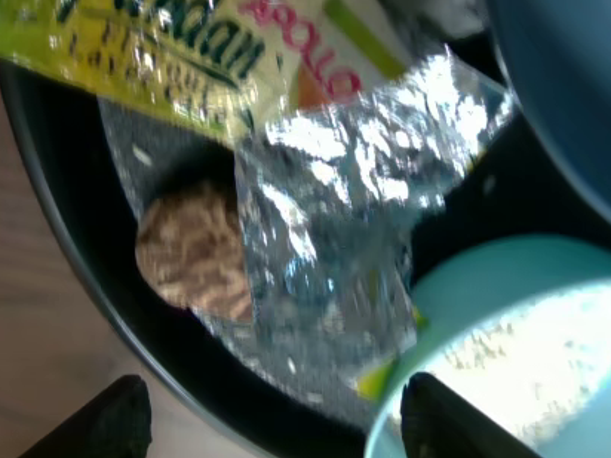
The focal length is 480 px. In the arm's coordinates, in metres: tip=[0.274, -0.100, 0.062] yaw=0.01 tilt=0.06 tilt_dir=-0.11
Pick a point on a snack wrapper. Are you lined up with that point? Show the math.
Snack wrapper: pixel (220, 43)
Spot straight below the gripper: (267, 286)
Offset right in the picture ~ -0.010 m
Offset up in the picture ~ 0.062 m
Picture right, in the arm's axes = (cos(yaw), sin(yaw)) = (cos(0.01), sin(0.01)) = (1.000, 0.010)
Picture up, in the arm's axes = (-sin(yaw), cos(yaw)) = (-0.010, 1.000)
Move = offset right * picture right + offset up * picture up = -0.010 * (1.000, 0.010) + 0.062 * (-0.010, 1.000) = (-0.011, 0.062) m
Target = tip + move = (0.274, -0.100) + (-0.011, 0.062) = (0.263, -0.038) m
Length of the move = sqrt((-0.011)**2 + 0.062**2) = 0.063 m
Lined up (within 0.02 m)? 0.063 >= 0.02, so no
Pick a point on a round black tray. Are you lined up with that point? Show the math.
Round black tray: pixel (516, 199)
Spot straight below the gripper: (267, 286)
Offset right in the picture ~ 0.081 m
Offset up in the picture ~ 0.013 m
Picture right, in the arm's axes = (cos(yaw), sin(yaw)) = (cos(0.01), sin(0.01)) = (1.000, 0.010)
Picture up, in the arm's axes = (-sin(yaw), cos(yaw)) = (-0.010, 1.000)
Move = offset right * picture right + offset up * picture up = 0.081 * (1.000, 0.010) + 0.013 * (-0.010, 1.000) = (0.081, 0.014) m
Target = tip + move = (0.274, -0.100) + (0.081, 0.014) = (0.355, -0.086) m
Length of the move = sqrt(0.081**2 + 0.014**2) = 0.082 m
Lined up (within 0.02 m)? 0.082 >= 0.02, so no
